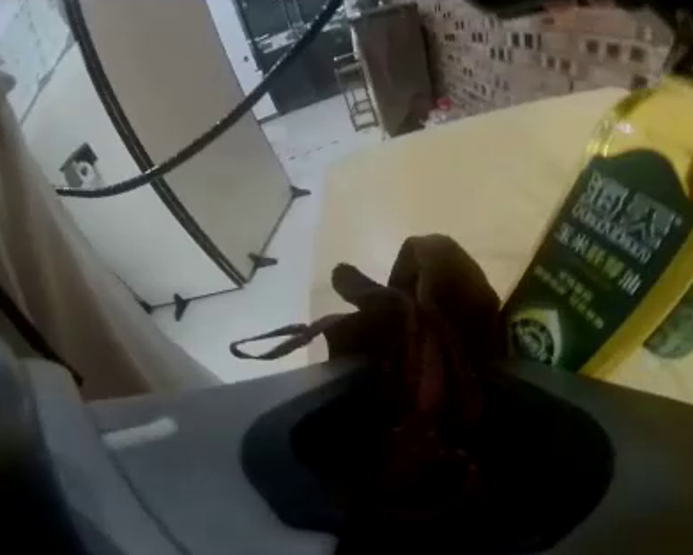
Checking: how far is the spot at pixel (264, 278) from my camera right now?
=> Close to 160.2 cm.
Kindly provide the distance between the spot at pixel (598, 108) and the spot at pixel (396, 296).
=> About 48.5 cm apart.
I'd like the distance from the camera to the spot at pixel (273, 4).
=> The depth is 345.9 cm.
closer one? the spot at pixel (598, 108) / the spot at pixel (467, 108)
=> The spot at pixel (598, 108) is the nearer one.
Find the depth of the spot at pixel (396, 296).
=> It's 11.0 cm away.
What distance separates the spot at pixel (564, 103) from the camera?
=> It's about 28.8 cm away.
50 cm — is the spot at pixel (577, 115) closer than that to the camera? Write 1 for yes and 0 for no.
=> 1
